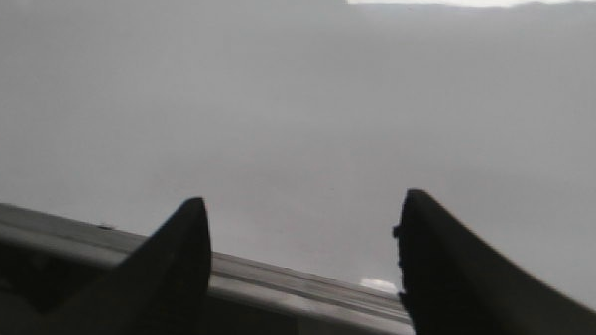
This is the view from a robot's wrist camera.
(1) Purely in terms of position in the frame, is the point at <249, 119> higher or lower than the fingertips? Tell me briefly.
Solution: The point at <249, 119> is higher in the frame.
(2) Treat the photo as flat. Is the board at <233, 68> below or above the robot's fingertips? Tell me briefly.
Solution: In the photo, the board at <233, 68> is above the robot's fingertips.
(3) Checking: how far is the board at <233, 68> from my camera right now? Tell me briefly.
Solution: Depth: 29.2 centimeters.
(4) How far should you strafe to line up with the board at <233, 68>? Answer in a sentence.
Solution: My estimate is 4.2 centimeters to the left.
